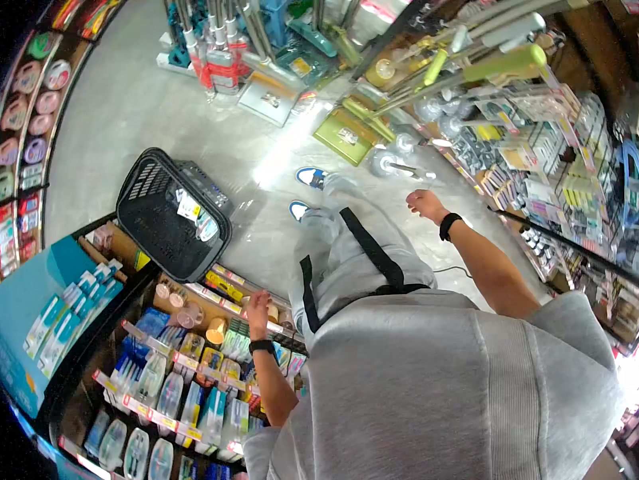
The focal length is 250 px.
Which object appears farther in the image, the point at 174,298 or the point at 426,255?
the point at 426,255

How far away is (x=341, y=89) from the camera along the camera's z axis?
1.10 meters

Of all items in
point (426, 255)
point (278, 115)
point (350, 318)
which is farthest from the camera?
point (426, 255)

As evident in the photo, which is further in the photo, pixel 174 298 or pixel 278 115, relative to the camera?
pixel 278 115

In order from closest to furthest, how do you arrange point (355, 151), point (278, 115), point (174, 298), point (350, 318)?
1. point (350, 318)
2. point (174, 298)
3. point (278, 115)
4. point (355, 151)

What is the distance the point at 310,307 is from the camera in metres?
0.46

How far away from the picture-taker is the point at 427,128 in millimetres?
1049

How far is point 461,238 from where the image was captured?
0.41 m

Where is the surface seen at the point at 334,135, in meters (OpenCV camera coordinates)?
(0.066, -0.523, 1.160)

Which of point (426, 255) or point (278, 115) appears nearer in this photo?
point (278, 115)

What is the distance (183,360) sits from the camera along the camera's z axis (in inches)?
28.31

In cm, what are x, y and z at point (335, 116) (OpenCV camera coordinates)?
(6.8, -60.0, 109.9)

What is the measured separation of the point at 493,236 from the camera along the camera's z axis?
1.54m

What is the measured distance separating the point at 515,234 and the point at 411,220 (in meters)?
0.93

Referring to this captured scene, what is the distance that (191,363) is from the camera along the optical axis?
2.391 feet

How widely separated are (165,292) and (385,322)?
105.6 centimetres

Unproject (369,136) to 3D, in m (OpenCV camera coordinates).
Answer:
(0.248, -0.537, 1.182)

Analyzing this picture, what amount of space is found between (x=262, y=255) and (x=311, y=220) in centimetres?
36.8

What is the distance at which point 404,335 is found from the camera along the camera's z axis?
237 millimetres

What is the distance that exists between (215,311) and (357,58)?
132.9 centimetres

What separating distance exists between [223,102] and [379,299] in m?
1.23

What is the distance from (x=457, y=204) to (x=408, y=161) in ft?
1.55

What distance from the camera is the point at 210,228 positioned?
1188 millimetres
